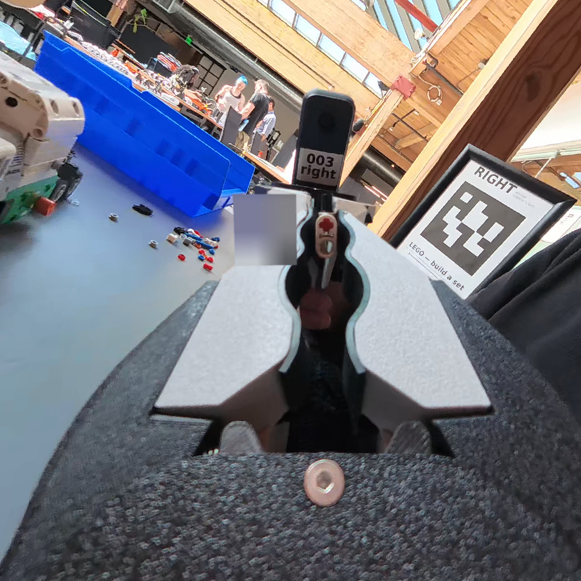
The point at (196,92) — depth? 4516 millimetres
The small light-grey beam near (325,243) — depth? 125 millimetres
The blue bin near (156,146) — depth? 468 millimetres
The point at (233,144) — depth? 3292 millimetres
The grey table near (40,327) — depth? 200 millimetres
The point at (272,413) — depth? 74 millimetres
